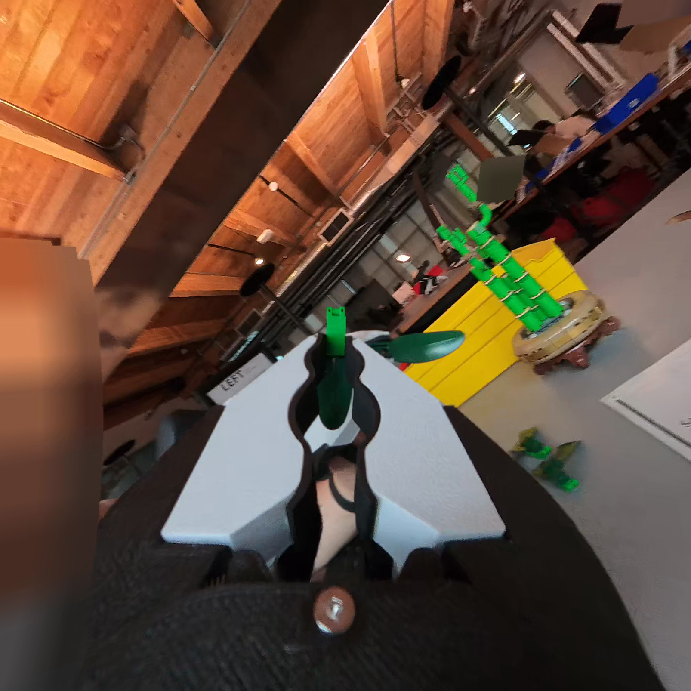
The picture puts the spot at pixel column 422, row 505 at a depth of 0.2 feet.
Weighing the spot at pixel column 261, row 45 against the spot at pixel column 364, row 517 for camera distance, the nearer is the spot at pixel column 364, row 517.
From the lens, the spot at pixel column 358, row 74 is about 15.9 feet away.
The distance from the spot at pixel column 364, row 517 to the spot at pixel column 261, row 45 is 11.5 feet.
